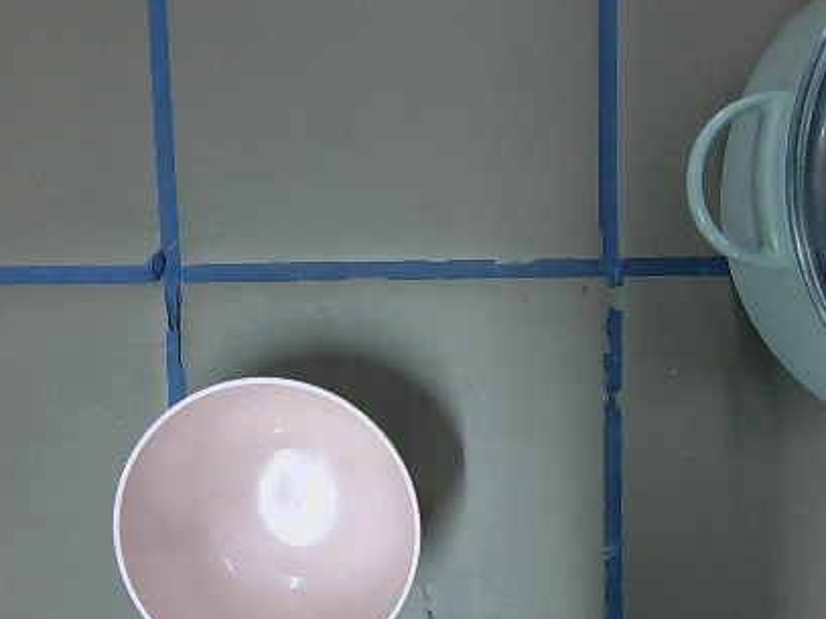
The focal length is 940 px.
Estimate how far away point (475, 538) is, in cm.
52.4
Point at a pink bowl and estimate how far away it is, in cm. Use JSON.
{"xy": [264, 504], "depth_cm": 51.4}
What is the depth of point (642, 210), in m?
0.505
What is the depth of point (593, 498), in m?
0.520
